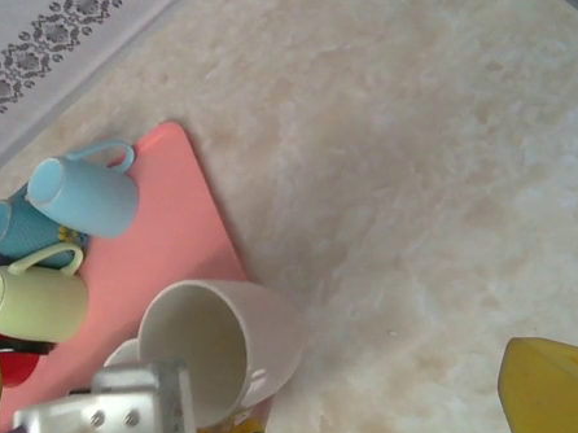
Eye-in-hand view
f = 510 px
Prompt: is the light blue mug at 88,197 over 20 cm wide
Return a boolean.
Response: False

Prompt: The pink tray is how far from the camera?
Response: Around 56.2 cm.

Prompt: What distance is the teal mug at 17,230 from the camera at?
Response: Around 55.7 cm.

